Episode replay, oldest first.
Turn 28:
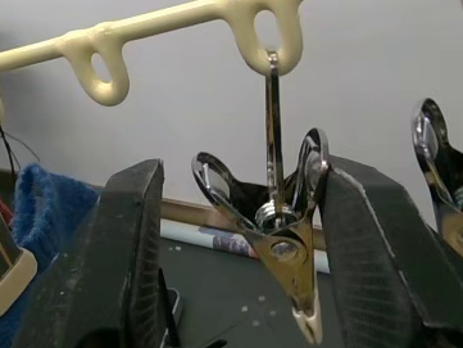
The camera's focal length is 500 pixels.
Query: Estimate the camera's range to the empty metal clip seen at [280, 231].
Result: roughly 10.9 cm
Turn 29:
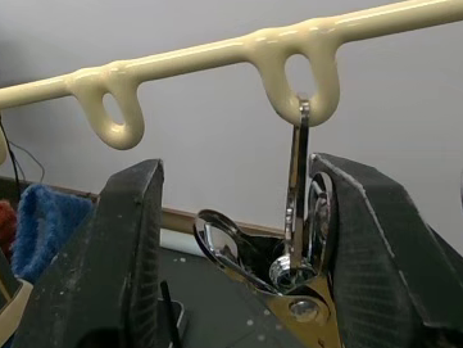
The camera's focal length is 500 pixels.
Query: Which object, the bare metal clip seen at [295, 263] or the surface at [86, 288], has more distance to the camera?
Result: the bare metal clip seen at [295, 263]
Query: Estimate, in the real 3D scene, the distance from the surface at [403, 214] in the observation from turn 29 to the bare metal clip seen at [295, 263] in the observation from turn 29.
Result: roughly 3.0 cm
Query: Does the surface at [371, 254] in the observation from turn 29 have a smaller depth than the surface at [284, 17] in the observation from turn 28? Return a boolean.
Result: true
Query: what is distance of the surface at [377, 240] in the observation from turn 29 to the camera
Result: roughly 7.3 cm
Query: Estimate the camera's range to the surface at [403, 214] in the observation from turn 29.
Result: roughly 7.6 cm
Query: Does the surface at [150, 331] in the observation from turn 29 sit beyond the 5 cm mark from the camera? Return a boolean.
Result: true
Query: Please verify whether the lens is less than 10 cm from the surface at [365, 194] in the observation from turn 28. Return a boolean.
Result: true
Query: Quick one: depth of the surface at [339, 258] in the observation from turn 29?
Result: roughly 9.1 cm
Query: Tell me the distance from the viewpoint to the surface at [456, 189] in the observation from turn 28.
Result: roughly 10.7 cm
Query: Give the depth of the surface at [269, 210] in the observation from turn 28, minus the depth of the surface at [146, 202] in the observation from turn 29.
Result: 2.9 cm
